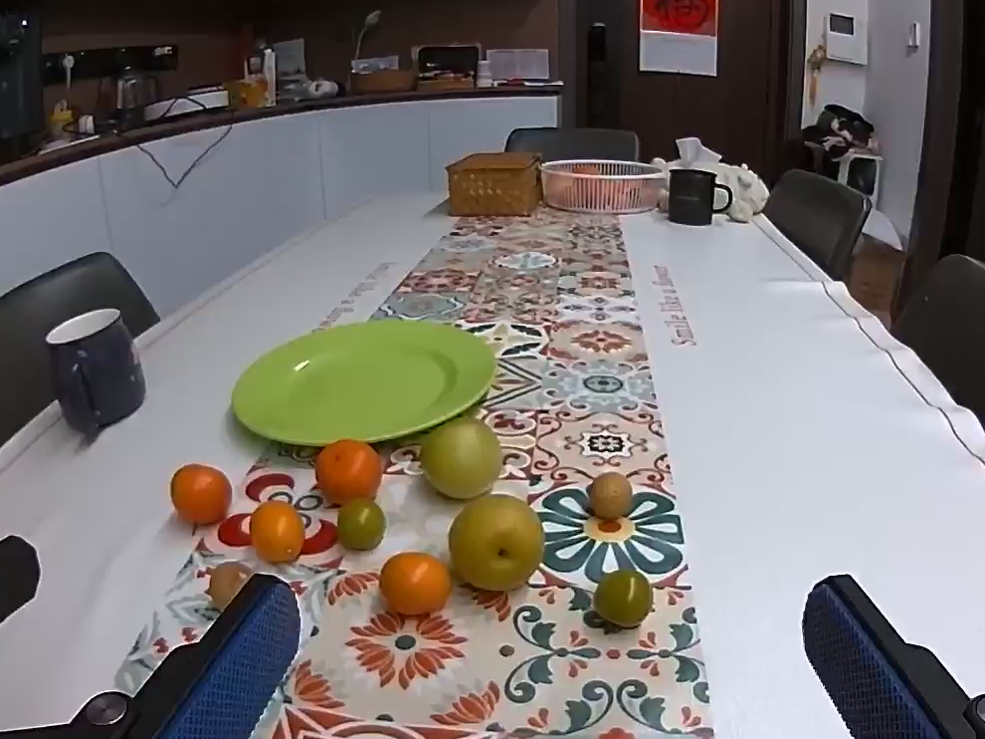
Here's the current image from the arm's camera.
(1) To grasp the apple at x=494, y=535, what opening width is needed?
Solution: About 0.046 m.
(2) Length of the straight line joining the green plate at x=373, y=381 and the wicker box at x=484, y=184?
Solution: 0.698 m or so.
(3) Let me know the depth of the apple at x=494, y=535.
Solution: Estimated at 0.288 m.
